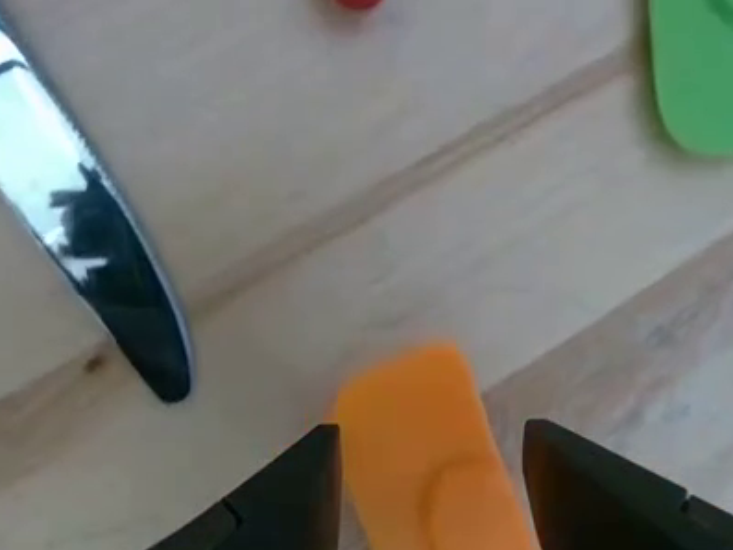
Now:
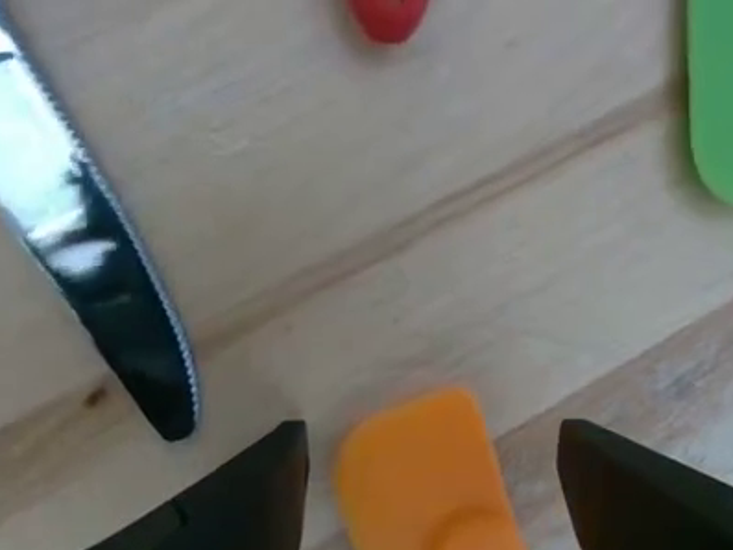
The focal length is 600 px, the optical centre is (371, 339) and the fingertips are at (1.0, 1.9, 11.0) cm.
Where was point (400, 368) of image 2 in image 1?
[386, 326]
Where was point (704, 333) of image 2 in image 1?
[680, 283]
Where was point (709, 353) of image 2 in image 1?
[687, 303]
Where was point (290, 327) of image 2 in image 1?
[278, 290]
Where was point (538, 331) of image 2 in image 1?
[518, 286]
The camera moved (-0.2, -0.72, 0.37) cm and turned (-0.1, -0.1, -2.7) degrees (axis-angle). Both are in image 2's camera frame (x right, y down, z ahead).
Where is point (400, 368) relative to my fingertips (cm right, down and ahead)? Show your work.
In image 1: (386, 326)
Lens distortion: small
Corrected for the turn = (386, 326) rotated by (0.1, 0.1, 2.7) degrees = (388, 326)
Shift in y = 326 − 368 = -42 px
Pixels from centre = 326 − 339 = -13 px
Depth = (focal length × move down − pixels from centre × move ahead) ÷ shift = (600 × (-0.72) − (-13) × 0.37) ÷ (-42) = (-432 − (-4.81)) ÷ (-42) = -427.19 ÷ (-42) = 10.2 cm
Right of the camera = (x − centre x) × depth ÷ focal length = (400 − 371) × 10.2 ÷ 600 = 0.5 cm
Down from the camera = (y − centre y) × depth ÷ focal length = (368 − 339) × 10.2 ÷ 600 = 0.5 cm
From the fingertips = (right, down, depth) − fingertips = (0.5, 0.5, 10.2) − (1.0, 1.9, 11.0) = (-0.5, -1.4, -0.8) cm
Would closing now pinch that exact spot? maybe
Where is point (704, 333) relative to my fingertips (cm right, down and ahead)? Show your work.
In image 1: (680, 283)
Lens distortion: small
Corrected for the turn = (680, 283) rotated by (0.1, 0.1, 2.7) degrees = (684, 297)
Shift in y = 297 − 333 = -36 px
Pixels from centre = 297 − 339 = -42 px
Depth = (focal length × move down − pixels from centre × move ahead) ÷ shift = (600 × (-0.72) − (-42) × 0.37) ÷ (-36) = (-432 − (-15.54)) ÷ (-36) = -416.46 ÷ (-36) = 11.6 cm
Right of the camera = (x − centre x) × depth ÷ focal length = (704 − 371) × 11.6 ÷ 600 = 6.4 cm
Down from the camera = (y − centre y) × depth ÷ focal length = (333 − 339) × 11.6 ÷ 600 = -0.1 cm
From the fingertips = (right, down, depth) − fingertips = (6.4, -0.1, 11.6) − (1.0, 1.9, 11.0) = (5.4, -2.0, 0.6) cm
Would closing now pinch that exact spot? no
